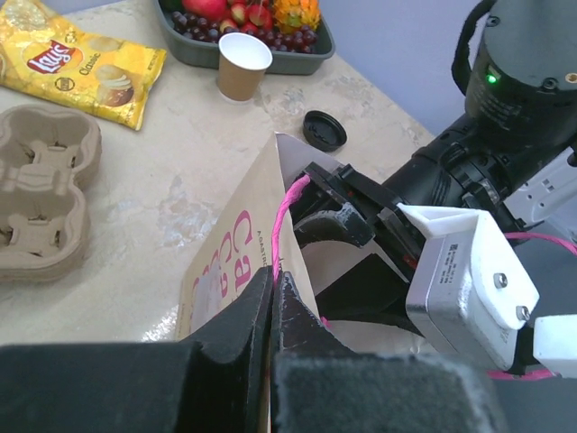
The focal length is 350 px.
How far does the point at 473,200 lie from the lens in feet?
0.65

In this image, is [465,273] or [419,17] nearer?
[465,273]

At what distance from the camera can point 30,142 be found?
0.43 meters

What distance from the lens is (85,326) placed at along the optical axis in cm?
38.8

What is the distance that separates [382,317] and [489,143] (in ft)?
0.41

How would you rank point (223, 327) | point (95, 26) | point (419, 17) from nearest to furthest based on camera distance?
1. point (223, 327)
2. point (95, 26)
3. point (419, 17)

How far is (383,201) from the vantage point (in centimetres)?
18.8

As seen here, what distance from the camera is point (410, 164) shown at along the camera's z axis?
21.4cm

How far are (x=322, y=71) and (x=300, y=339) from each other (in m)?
0.79

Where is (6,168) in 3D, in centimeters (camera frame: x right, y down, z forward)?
(-31.1, -5.5, 37.5)

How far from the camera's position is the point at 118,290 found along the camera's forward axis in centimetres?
41.7

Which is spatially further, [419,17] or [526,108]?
[419,17]

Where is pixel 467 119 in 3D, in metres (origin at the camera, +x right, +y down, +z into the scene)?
(0.097, -0.056, 0.196)

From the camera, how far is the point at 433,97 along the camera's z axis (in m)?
0.82

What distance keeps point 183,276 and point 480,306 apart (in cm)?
38.7

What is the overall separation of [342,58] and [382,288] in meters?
0.79

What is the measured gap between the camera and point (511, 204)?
0.49 meters

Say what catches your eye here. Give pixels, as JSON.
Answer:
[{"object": "pink cord handle", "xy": [282, 214]}]
